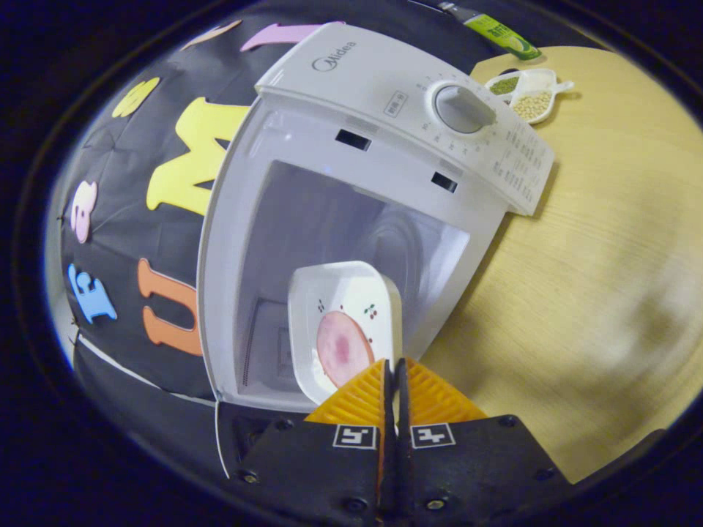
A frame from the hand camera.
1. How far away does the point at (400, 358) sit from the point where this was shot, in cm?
Roughly 13.6 cm.
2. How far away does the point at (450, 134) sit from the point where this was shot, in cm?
Roughly 11.3 cm.
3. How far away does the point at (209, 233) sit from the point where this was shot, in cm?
Roughly 13.0 cm.
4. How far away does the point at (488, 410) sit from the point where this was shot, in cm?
Roughly 15.2 cm.
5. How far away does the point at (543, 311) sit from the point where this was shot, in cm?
Roughly 14.2 cm.
